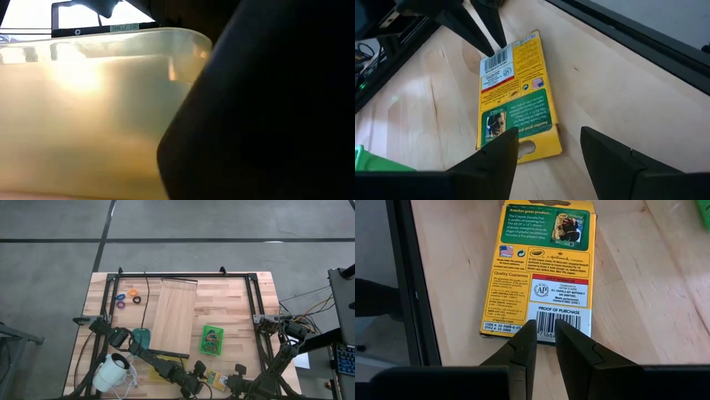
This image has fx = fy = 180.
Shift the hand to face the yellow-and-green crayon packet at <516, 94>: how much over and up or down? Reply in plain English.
Just 0.025 m left and 0.009 m up.
